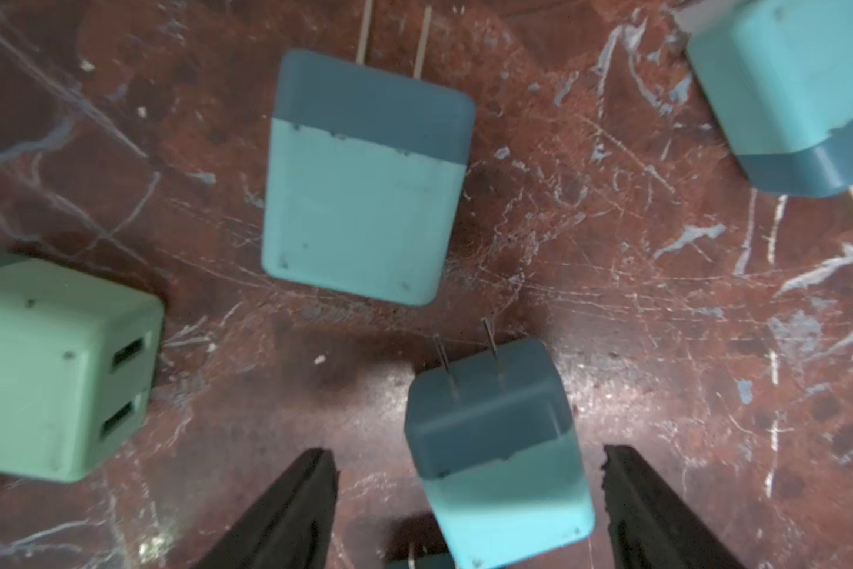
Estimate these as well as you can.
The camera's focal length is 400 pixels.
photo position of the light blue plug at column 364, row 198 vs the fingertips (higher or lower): Higher.
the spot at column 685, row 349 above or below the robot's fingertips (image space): Above.
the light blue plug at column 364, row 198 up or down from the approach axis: Up.
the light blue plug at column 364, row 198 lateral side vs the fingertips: Left.
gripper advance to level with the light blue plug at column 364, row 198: 1.6 cm.
